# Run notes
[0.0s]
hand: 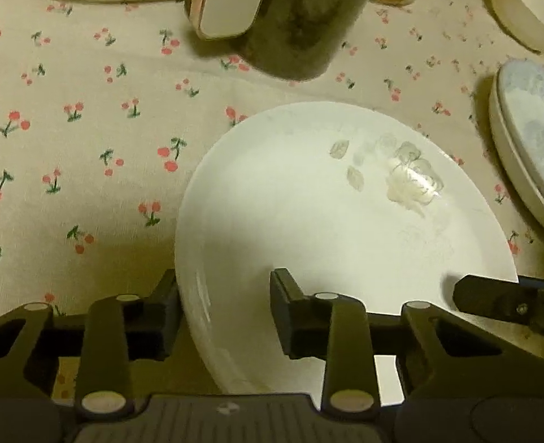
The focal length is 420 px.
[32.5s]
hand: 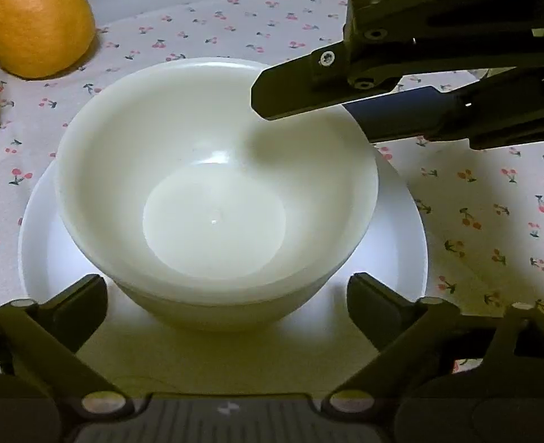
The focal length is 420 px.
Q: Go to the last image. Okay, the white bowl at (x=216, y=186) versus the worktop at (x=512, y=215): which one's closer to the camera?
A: white bowl
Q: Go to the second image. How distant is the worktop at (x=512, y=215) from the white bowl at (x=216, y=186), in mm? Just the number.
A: 200
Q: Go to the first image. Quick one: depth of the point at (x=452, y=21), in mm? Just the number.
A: 339
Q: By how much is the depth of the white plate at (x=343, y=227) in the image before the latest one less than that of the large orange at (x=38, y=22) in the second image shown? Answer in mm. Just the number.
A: 58
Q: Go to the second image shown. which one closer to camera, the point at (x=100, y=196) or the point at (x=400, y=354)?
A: point at (x=400, y=354)
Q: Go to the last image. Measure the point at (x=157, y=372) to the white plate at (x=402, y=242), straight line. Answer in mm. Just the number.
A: 116
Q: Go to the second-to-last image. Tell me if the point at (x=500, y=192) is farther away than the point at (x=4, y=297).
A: Yes.
